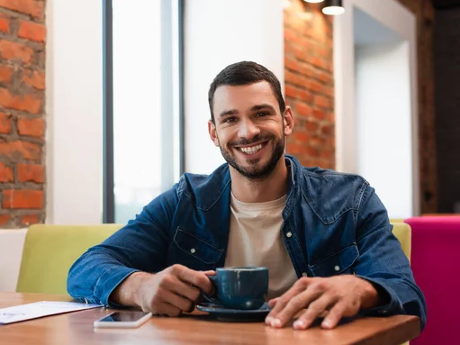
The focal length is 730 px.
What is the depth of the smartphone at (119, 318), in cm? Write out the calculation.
Opposite edges: (95, 320), (147, 320)
True size across the view: about 8.3 cm
Size in the image = 147 - 95 = 52 px
Distance from the camera = focal length * true size / size in the image = 730 * 8.3 / 52 = 116.5 cm
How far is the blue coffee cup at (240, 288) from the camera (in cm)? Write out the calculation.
Opposite edges: (205, 295), (267, 295)
True size across the view: about 10.3 cm
Size in the image = 267 - 205 = 62 px
Distance from the camera = focal length * true size / size in the image = 730 * 10.3 / 62 = 121.3 cm
